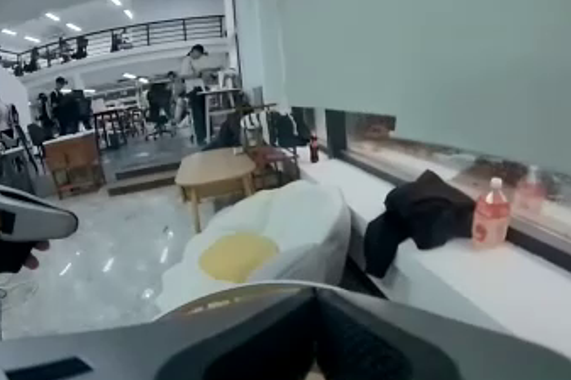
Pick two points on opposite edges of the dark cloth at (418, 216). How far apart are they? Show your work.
Actual span ≈ 36.9 cm
Edge pixels: (365, 242), (466, 195)
Apparent span = √((466 − 365)² + (242 − 195)²) = 111 px
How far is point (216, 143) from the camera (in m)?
2.420
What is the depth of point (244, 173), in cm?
145.5
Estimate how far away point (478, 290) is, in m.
0.531
